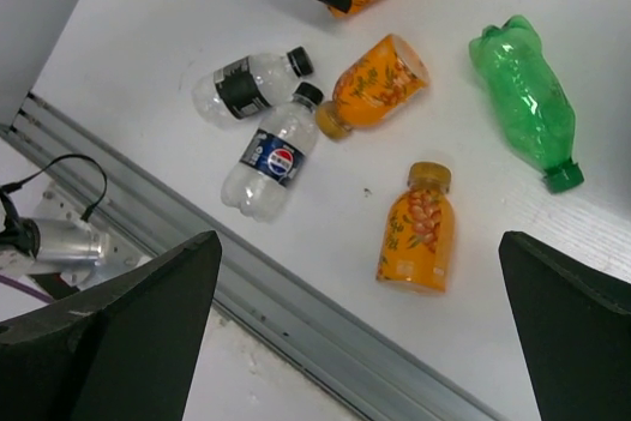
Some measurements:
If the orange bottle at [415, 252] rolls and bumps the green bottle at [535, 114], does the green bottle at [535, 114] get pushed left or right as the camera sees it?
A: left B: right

B: right

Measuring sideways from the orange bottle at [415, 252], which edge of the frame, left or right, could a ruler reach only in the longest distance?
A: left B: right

A: left

